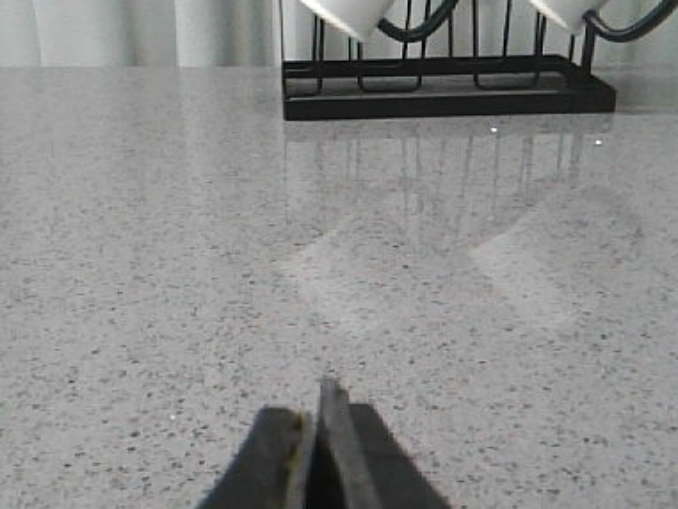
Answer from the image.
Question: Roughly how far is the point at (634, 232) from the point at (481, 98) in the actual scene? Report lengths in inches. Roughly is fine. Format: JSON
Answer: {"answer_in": 8}

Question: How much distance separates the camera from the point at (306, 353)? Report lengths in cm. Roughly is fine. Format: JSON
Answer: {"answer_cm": 31}

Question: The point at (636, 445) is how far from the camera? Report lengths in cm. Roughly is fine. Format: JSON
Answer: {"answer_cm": 26}

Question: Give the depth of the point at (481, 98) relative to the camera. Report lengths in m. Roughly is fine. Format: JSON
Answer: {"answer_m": 0.59}

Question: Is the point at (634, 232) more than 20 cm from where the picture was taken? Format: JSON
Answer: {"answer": true}

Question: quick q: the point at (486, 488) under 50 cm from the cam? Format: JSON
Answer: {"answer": true}

